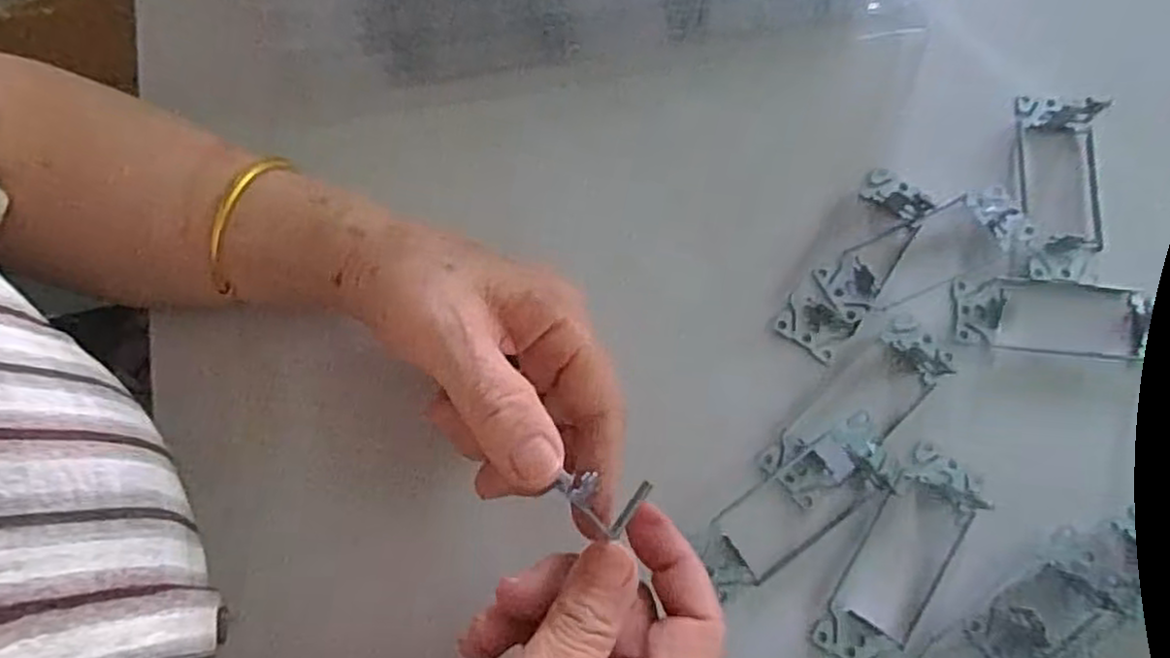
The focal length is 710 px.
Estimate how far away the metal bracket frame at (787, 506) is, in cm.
31.9
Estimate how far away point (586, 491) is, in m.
0.251
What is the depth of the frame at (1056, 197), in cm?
35.6
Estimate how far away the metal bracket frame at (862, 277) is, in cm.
34.6
